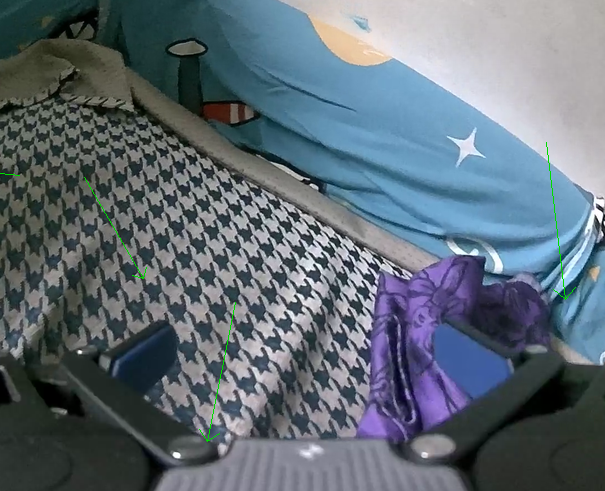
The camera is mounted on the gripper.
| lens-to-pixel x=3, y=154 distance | 29.6 centimeters |
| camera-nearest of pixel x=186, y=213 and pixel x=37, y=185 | pixel x=37, y=185 |
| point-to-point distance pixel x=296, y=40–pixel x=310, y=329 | 32.1 centimeters |
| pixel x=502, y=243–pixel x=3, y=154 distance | 53.1 centimeters |
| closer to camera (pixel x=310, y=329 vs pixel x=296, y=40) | pixel x=310, y=329 |
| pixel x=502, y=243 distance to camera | 44.2 centimeters |
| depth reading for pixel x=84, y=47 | 41.4 centimeters |
